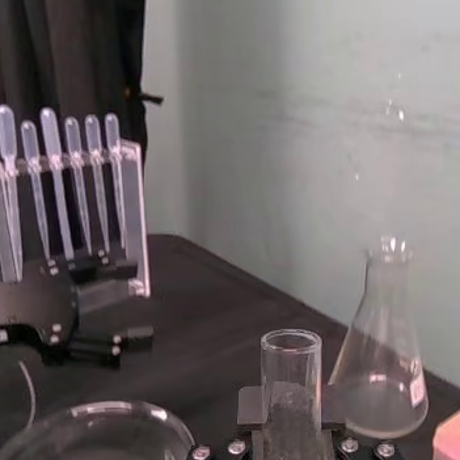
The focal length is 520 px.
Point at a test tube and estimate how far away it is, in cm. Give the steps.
Location: (288, 446)
Edge pixels: (264, 419), (319, 418)
Size in pixels = √((319 - 264)² + (419 - 418)²) = 55 px
Actual size ≈ 1.6 cm
Depth = focal length · actual size / size in pixels = 520 · 1.6 / 55 = 15.1 cm
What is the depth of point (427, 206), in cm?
77.6
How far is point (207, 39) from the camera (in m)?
1.16
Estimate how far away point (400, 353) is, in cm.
40.6
